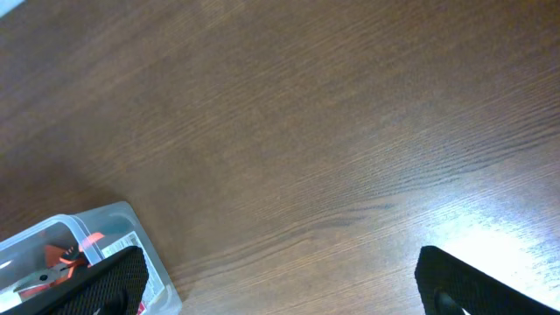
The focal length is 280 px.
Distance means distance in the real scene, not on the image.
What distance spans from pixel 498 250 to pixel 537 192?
0.074 meters

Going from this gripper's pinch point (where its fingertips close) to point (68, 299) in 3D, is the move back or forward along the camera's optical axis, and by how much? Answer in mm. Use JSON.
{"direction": "back", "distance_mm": 32}

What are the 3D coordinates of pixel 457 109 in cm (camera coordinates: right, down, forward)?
(19.3, -5.0, 30.2)

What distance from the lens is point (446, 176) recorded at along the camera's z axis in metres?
0.311

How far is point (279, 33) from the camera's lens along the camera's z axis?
1.045 ft

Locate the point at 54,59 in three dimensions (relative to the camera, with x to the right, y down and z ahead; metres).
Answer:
(-0.285, -0.124, 0.360)

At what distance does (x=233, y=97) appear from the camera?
334 millimetres

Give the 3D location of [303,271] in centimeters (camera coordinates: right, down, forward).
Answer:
(3.1, 14.1, 34.6)

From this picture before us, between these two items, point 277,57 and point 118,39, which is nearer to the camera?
point 277,57

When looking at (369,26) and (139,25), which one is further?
(139,25)

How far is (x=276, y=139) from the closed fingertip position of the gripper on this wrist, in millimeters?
244

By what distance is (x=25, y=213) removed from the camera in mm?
392

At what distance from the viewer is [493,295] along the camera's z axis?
6.2 centimetres

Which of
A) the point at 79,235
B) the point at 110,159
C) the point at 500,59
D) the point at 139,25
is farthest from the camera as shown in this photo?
the point at 110,159

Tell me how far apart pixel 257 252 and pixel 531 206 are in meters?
0.309

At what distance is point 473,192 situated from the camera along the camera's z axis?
309 mm

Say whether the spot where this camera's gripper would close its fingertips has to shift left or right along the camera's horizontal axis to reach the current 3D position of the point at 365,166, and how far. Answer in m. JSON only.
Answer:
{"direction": "right", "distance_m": 0.100}

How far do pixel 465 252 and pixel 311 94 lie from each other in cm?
24.9

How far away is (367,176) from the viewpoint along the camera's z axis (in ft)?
1.059

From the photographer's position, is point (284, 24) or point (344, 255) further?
point (344, 255)

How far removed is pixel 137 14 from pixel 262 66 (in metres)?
0.166

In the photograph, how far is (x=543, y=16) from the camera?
282 mm

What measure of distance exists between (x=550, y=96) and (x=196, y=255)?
1.426 ft

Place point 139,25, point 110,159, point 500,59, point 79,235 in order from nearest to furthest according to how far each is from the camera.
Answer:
point 79,235 → point 500,59 → point 139,25 → point 110,159

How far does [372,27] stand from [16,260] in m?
0.560

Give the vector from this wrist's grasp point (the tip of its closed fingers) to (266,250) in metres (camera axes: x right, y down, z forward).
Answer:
(-0.013, 0.081, 0.255)

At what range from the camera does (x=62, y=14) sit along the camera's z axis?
1.154ft
